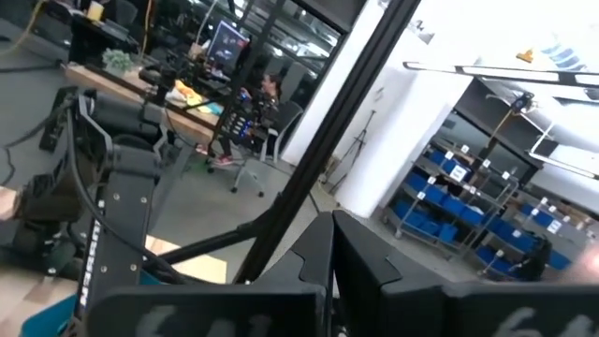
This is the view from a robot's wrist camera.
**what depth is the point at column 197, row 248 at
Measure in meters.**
I'd estimate 0.554 m.

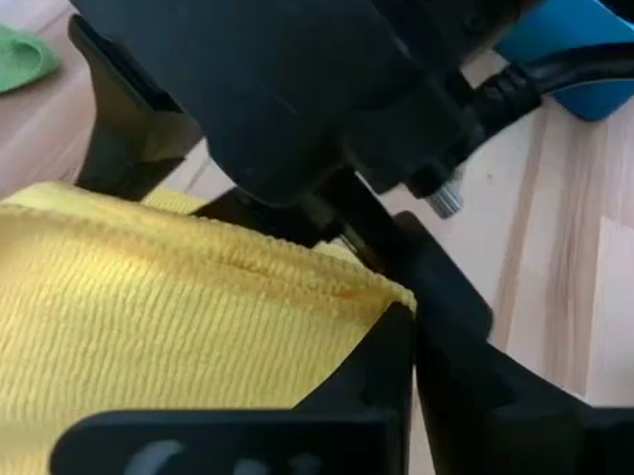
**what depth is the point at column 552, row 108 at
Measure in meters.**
I'd estimate 0.288 m.

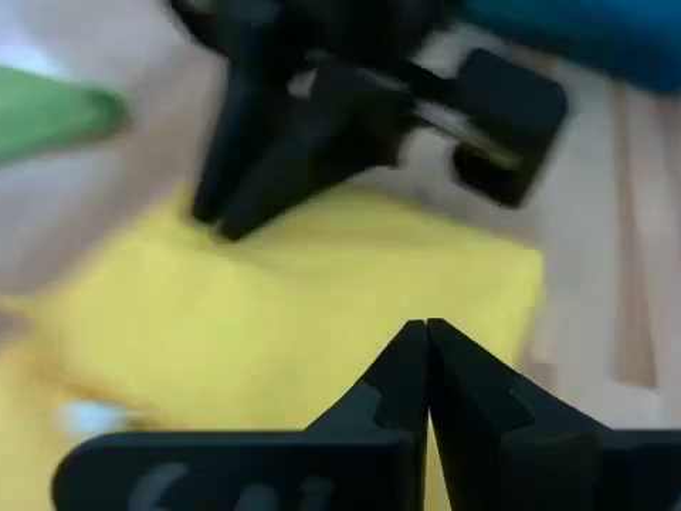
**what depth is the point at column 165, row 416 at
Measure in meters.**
I'd estimate 0.127 m.

